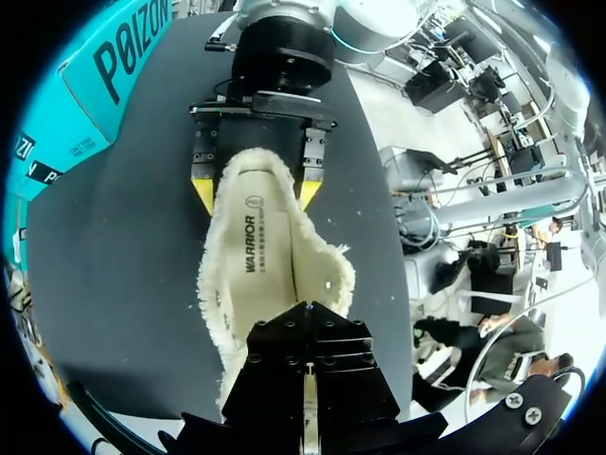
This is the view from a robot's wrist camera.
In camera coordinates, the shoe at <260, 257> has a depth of 17.9 cm.
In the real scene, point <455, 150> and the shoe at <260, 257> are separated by 261.8 cm, point to point.
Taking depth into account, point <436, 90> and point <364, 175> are 192.7 cm apart.
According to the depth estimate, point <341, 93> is 26.7 cm from the camera.
